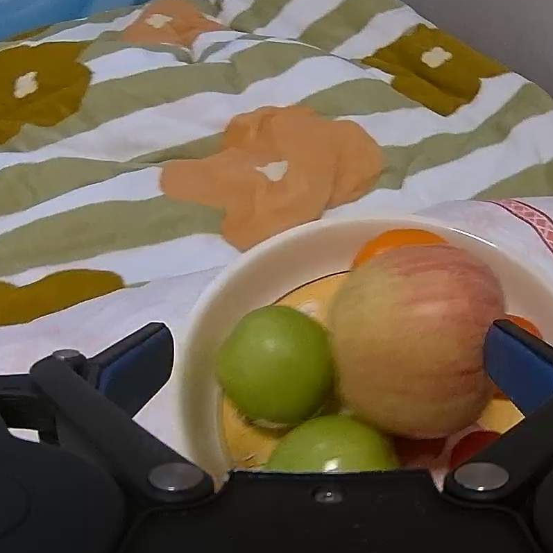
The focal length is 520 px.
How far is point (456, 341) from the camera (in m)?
0.153
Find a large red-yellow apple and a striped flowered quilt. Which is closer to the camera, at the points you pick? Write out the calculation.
Large red-yellow apple: at (409, 318), depth ≈ 15.8 cm
Striped flowered quilt: at (43, 171), depth ≈ 62.9 cm
Compare the depths: 15.8 < 62.9
Closer: large red-yellow apple
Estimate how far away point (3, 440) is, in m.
0.061
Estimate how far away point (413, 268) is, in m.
0.169
